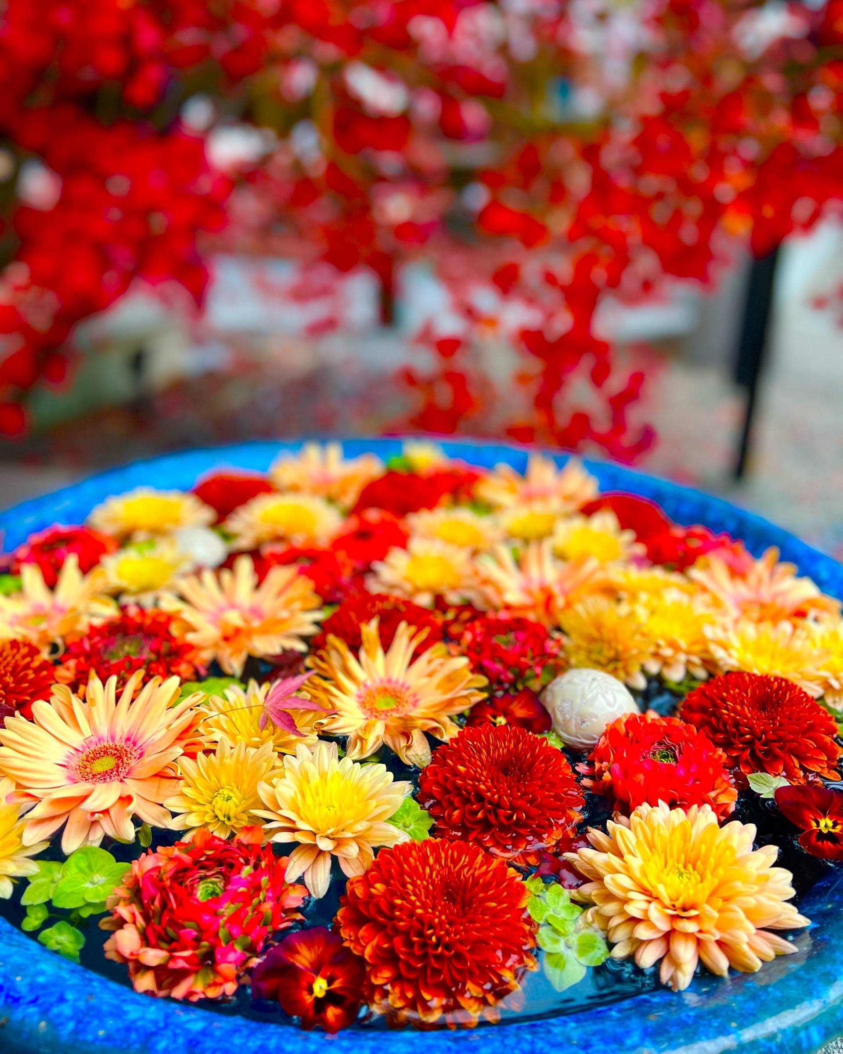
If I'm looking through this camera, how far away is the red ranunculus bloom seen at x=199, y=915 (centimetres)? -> 45.3 centimetres
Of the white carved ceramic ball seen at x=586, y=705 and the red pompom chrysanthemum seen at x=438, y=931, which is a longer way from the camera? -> the white carved ceramic ball
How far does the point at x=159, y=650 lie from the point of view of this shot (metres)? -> 0.591 metres
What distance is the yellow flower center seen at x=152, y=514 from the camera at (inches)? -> 29.0 inches
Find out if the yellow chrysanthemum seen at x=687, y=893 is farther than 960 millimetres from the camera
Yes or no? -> no
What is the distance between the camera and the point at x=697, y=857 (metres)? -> 0.468 metres
